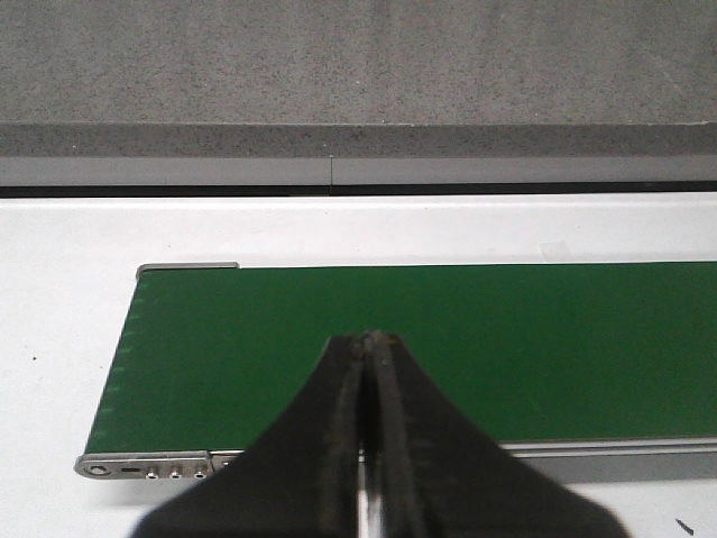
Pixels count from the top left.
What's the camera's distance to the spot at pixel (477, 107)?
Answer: 56.1 centimeters
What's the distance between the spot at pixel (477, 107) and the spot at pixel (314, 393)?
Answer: 52.6 centimeters
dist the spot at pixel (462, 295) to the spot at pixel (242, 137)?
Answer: 26.9 centimeters
